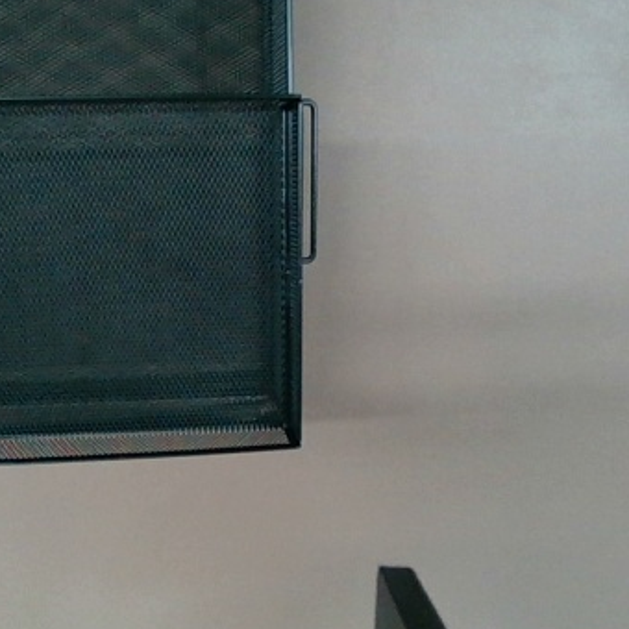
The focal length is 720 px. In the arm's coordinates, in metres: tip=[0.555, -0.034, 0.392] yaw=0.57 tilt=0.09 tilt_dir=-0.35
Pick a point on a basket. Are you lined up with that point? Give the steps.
Basket: at (63, 145)
Spot straight below the gripper: (171, 308)
Error right in the picture ≈ -0.072 m
Error up in the picture ≈ 0.119 m
Picture right, in the arm's axes = (cos(yaw), sin(yaw)) = (cos(0.57), sin(0.57)) = (0.842, 0.540)
Picture up, in the arm's axes = (-sin(yaw), cos(yaw)) = (-0.540, 0.842)
Move = error right × picture right + error up × picture up = -0.072 × (0.842, 0.540) + 0.119 × (-0.540, 0.842) = (-0.125, 0.061) m
Target = tip + move = (0.555, -0.034) + (-0.125, 0.061) = (0.430, 0.027) m
Length of the move = √((-0.125)² + 0.061²) = 0.139 m
Lined up (within 0.02 m)? 0.139 ≥ 0.02, so no
